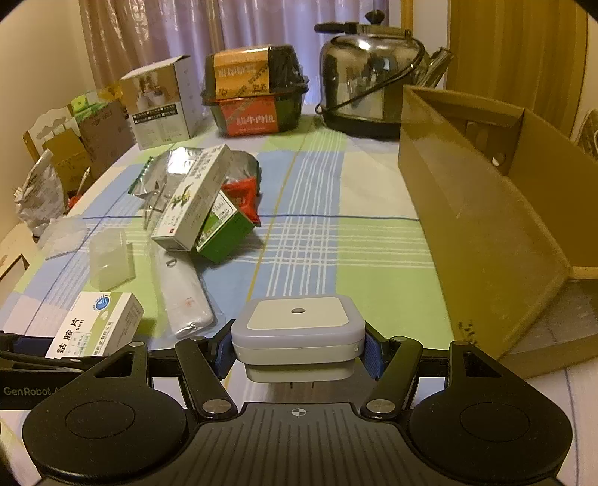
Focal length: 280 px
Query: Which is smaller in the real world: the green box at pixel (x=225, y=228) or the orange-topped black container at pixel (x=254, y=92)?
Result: The green box.
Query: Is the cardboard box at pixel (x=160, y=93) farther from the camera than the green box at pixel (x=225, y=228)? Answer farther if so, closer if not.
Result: Farther.
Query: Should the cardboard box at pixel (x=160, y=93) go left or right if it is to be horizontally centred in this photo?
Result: Right.
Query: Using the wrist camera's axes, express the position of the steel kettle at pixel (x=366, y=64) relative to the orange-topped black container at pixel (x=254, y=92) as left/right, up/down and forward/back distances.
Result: 18.8 centimeters right, then 3.7 centimeters up, then 4.0 centimeters back.
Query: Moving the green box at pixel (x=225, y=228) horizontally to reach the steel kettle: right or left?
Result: Right.
